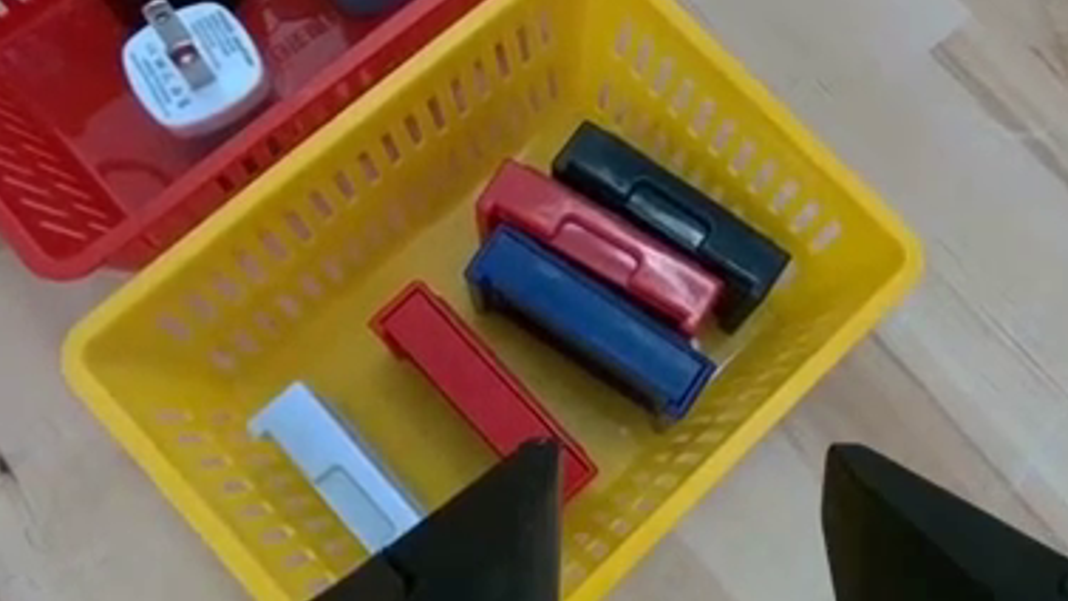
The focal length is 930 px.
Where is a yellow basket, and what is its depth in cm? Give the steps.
Pixel: (837, 208)
Opposite edges: (308, 142), (682, 517)
Size in the image = sqrt((682 - 308)^2 + (517 - 142)^2) = 530 px
Actual size: about 11.3 cm
Distance from the camera = focal length * actual size / size in the image = 930 * 11.3 / 530 = 19.8 cm
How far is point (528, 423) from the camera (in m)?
0.212
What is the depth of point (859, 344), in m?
0.261
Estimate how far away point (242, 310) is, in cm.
22.0
